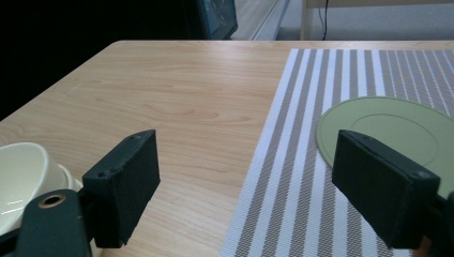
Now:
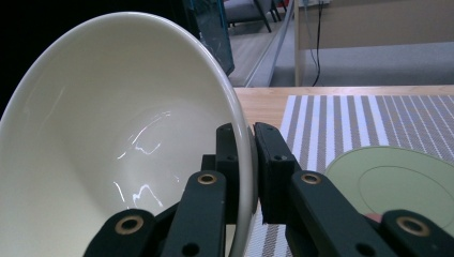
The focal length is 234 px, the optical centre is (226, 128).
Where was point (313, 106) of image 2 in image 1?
[315, 59]
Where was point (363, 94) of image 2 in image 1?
[367, 49]
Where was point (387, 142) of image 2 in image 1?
[383, 93]
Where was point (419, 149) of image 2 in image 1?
[413, 100]
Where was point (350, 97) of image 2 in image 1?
[353, 52]
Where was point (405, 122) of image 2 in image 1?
[404, 75]
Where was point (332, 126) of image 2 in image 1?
[332, 78]
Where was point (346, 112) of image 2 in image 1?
[347, 66]
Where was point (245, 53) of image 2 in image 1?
[250, 11]
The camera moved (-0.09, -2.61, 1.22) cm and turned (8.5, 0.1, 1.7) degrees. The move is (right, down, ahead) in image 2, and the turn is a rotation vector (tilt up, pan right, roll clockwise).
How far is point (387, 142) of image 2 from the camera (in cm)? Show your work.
Match in image 1: (383, 93)
Lens distortion: small
Corrected for the turn = (383, 93) rotated by (-8.5, -0.1, -1.7) degrees = (380, 123)
Disparity in y = 123 − 142 = -19 px
Pixels from centre = 123 − 128 = -5 px
Depth = (focal length × move down − pixels from centre × move ahead) ÷ disparity = (234 × (-2.61) − (-5) × 1.22) ÷ (-19) = (-610.74 − (-6.1)) ÷ (-19) = -604.64 ÷ (-19) = 31.8 cm
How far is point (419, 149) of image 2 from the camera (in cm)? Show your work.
Match in image 1: (413, 100)
Lens distortion: small
Corrected for the turn = (413, 100) rotated by (-8.5, -0.1, -1.7) degrees = (410, 129)
Disparity in y = 129 − 149 = -20 px
Pixels from centre = 129 − 128 = 1 px
Depth = (focal length × move down − pixels from centre × move ahead) ÷ disparity = (234 × (-2.61) − 1 × 1.22) ÷ (-20) = (-610.74 − 1.22) ÷ (-20) = -611.96 ÷ (-20) = 30.6 cm
